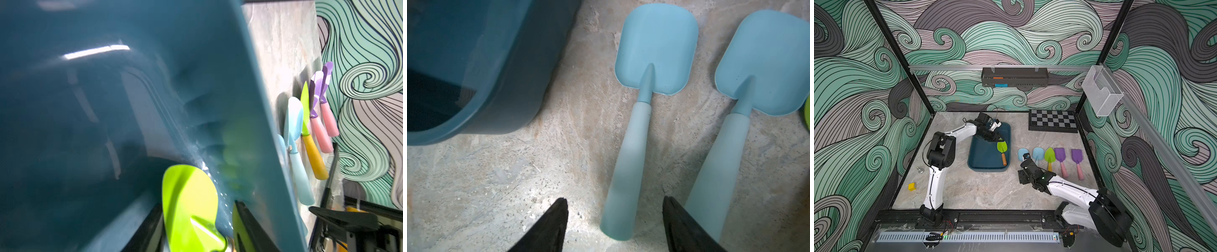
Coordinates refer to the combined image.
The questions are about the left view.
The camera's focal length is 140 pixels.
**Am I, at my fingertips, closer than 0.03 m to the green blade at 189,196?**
yes

